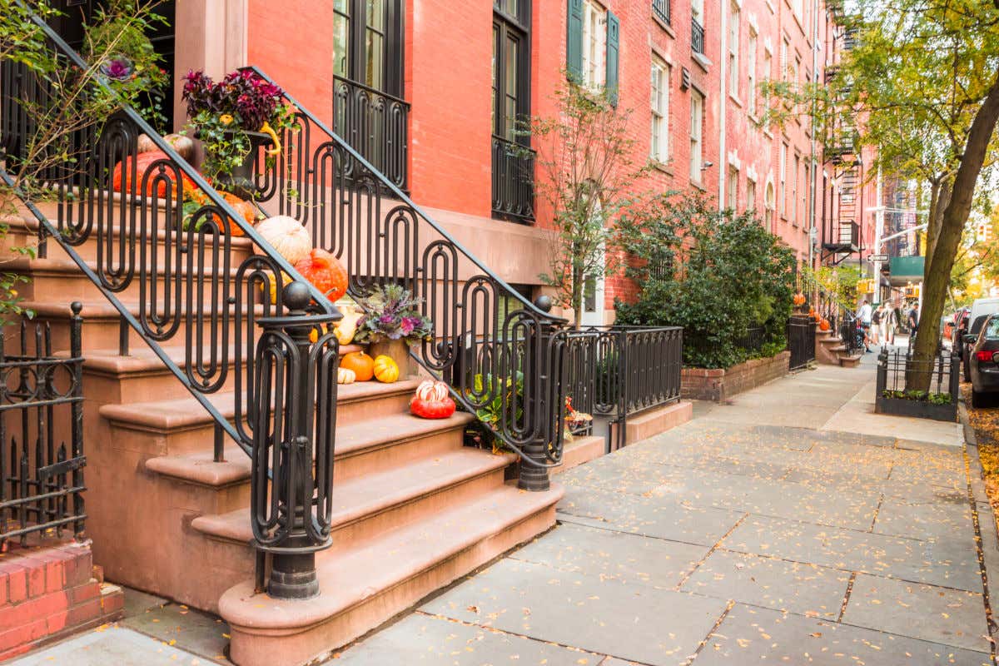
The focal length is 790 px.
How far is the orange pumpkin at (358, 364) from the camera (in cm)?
571.5
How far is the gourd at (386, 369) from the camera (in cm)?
575.8
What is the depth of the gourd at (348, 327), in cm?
582.4
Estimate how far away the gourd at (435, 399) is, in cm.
548.4
